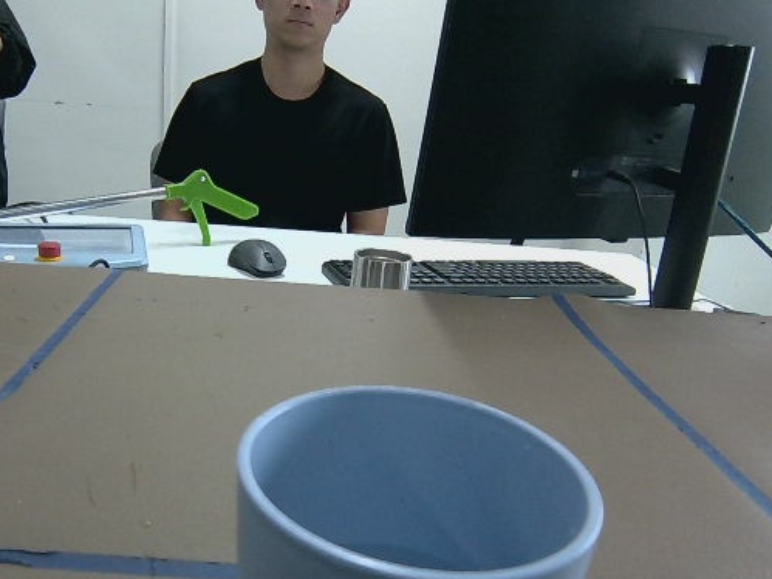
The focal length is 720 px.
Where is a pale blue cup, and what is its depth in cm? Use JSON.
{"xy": [416, 528], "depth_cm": 20.0}
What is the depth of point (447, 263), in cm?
110.2
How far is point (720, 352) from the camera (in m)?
0.558
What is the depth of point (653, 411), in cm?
44.7
